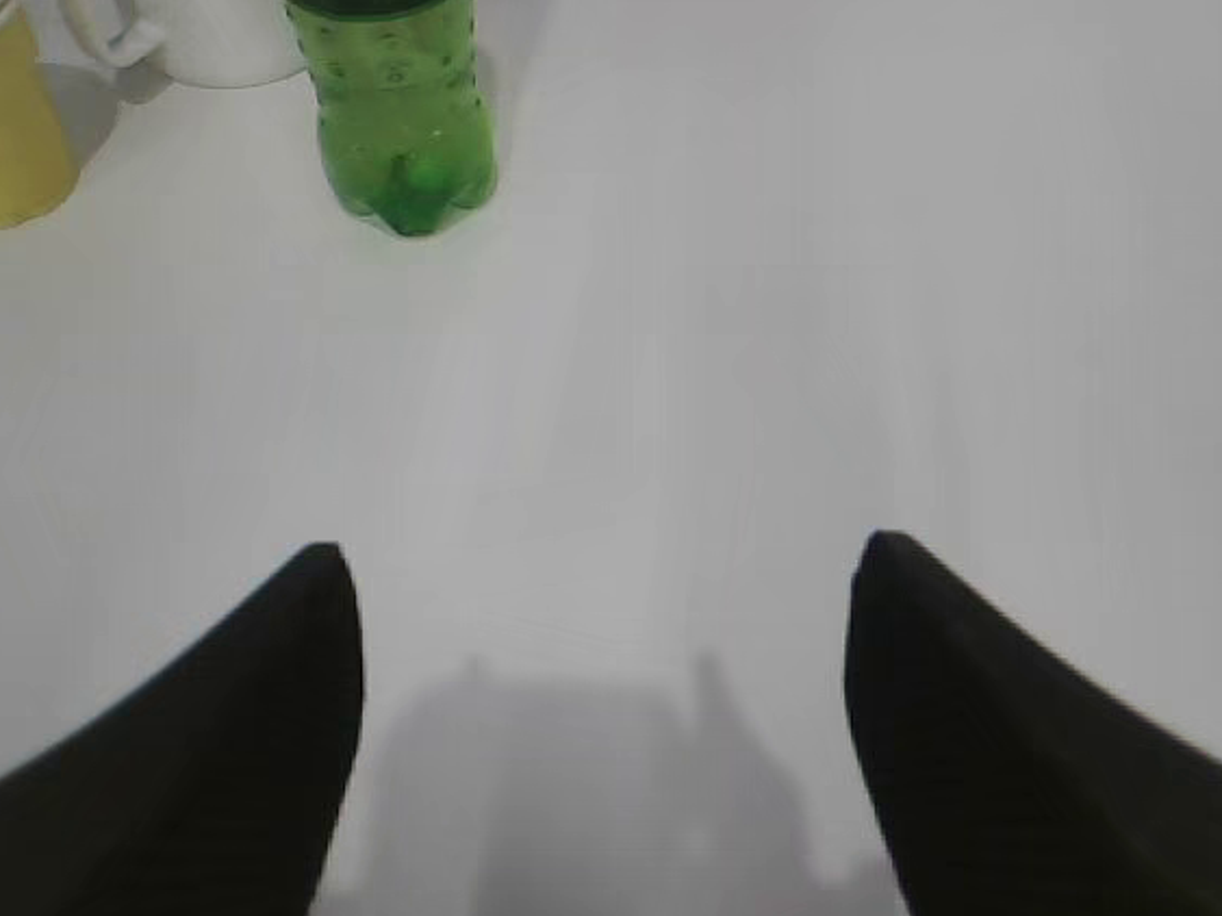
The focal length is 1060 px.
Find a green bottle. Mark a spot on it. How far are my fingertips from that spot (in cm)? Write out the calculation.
Where the fingertips would meet: pixel (611, 622), depth ≈ 12.1 cm
Green bottle: pixel (389, 70), depth ≈ 30.0 cm
Ahead = object depth - fingertip depth = 30.0 - 12.1 = 17.9 cm
Right of the fingertips ≈ -6.4 cm
Down from the fingertips ≈ -11.7 cm
Total distance = sqrt(ahead^2 + right^2 + down^2) = sqrt(17.9^2 + (-6.4)^2 + (-11.7)^2) = 22.3 cm
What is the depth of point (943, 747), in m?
0.094
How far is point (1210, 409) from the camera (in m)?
0.306
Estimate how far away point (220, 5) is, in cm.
36.3
